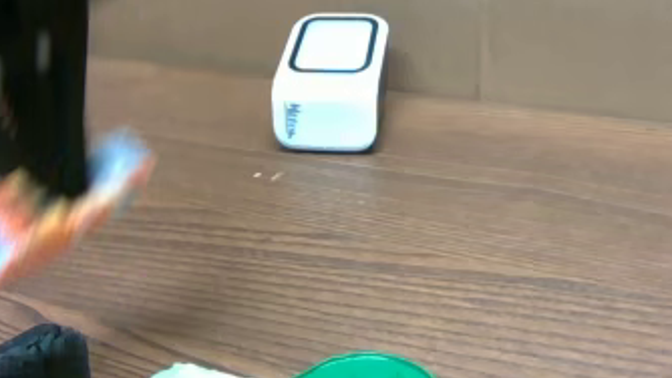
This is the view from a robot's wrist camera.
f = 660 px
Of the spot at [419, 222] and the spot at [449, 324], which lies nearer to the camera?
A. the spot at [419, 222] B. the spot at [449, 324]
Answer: B
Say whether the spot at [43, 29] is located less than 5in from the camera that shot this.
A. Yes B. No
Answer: B
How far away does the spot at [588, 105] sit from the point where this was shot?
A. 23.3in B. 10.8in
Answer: A
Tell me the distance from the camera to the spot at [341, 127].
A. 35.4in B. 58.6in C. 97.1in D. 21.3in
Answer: D
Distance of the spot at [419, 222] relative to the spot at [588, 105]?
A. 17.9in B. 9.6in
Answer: B
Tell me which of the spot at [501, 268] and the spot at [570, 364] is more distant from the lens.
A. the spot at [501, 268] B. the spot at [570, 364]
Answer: A
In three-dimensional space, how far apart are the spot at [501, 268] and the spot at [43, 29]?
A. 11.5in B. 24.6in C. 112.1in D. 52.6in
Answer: A
